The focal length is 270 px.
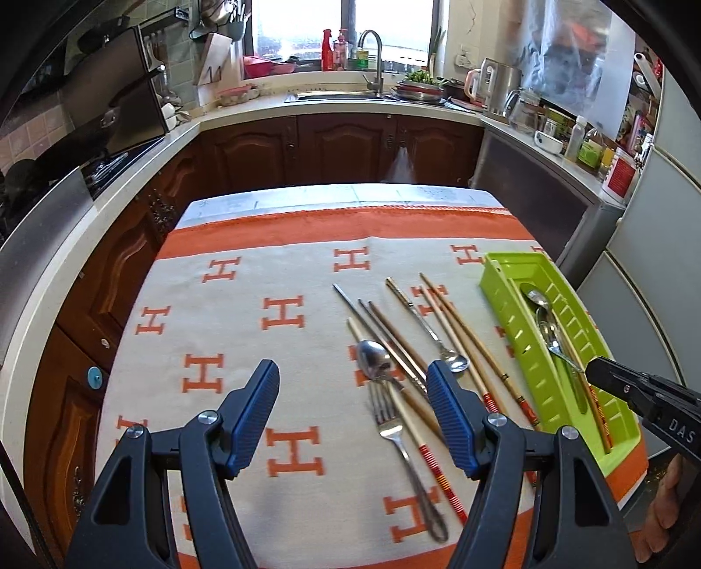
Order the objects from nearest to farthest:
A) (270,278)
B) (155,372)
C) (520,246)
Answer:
(155,372), (270,278), (520,246)

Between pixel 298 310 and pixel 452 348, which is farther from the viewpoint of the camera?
pixel 298 310

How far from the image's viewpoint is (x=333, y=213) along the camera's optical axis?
41.9cm

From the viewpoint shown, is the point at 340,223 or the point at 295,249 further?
the point at 340,223

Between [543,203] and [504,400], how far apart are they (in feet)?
2.388

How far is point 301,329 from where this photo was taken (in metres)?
0.274

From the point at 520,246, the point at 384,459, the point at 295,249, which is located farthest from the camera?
the point at 520,246

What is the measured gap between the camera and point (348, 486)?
0.175 m

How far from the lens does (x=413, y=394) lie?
231 millimetres

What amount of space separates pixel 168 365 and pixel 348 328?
0.199 metres

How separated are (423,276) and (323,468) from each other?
245mm

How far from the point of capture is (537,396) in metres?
0.214

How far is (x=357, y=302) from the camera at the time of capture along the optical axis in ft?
0.985

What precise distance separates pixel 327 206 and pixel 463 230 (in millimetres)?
233

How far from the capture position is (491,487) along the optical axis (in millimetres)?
47

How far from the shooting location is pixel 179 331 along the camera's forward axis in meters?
0.262

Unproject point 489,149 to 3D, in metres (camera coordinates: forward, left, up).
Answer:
(0.834, -0.550, 0.581)

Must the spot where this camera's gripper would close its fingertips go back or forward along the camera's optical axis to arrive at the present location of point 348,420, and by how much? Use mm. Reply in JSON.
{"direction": "forward", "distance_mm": 83}

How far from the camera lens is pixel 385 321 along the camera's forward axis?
28.0 cm

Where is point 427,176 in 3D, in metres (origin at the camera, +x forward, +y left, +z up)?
(1.018, -0.328, 0.507)

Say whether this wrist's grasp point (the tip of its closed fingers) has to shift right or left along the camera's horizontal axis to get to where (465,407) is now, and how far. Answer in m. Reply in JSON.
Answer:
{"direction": "right", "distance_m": 0.040}

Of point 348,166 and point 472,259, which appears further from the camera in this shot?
point 348,166

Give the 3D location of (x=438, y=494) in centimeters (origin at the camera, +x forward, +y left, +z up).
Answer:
(16.8, -7.3, -16.1)

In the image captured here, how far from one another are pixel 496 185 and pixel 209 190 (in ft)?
3.562

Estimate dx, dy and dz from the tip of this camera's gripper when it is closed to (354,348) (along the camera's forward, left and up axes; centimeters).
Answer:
(13.1, -0.5, -1.6)

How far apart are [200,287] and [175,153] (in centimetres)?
52.6

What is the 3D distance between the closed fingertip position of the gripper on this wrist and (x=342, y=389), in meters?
0.113
